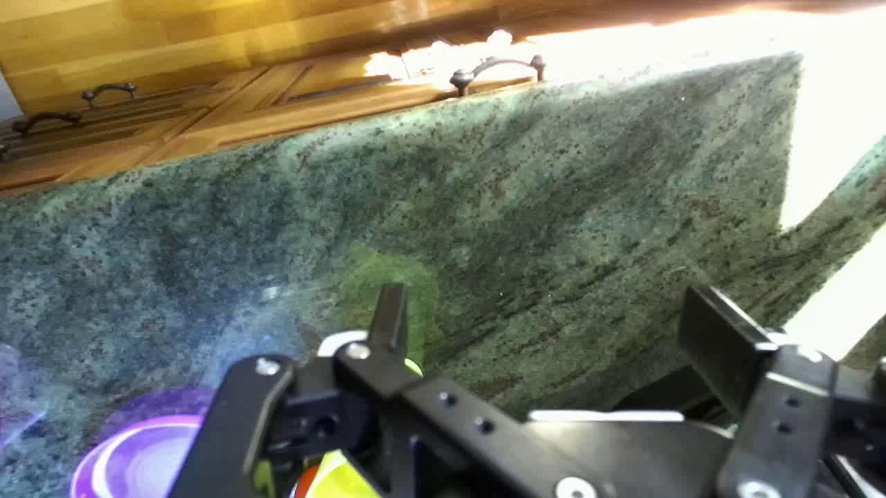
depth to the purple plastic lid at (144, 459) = 46 cm.
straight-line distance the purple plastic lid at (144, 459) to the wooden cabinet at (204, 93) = 44 cm.
